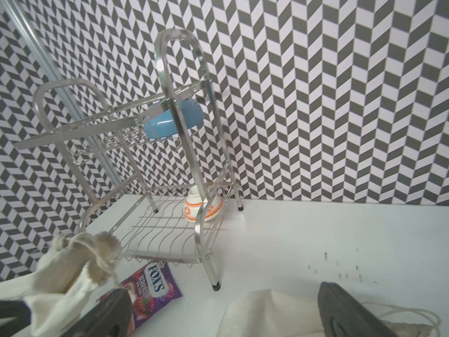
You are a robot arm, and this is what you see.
To be level with the candy pouch located at column 150, row 289, the gripper must still advance 21.1 cm.
The side of the gripper that the candy pouch located at column 150, row 289 is on is the left.
